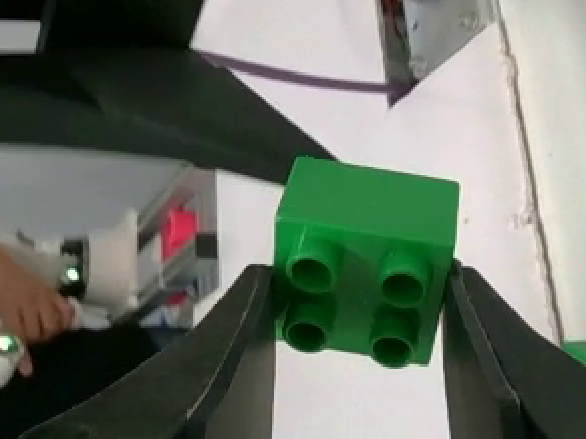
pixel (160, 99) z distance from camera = 218 millimeters
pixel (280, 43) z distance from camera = 780 millimeters
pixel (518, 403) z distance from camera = 83 millimeters
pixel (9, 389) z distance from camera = 1005 millimeters
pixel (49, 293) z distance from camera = 1048 millimeters
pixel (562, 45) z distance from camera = 417 millimeters
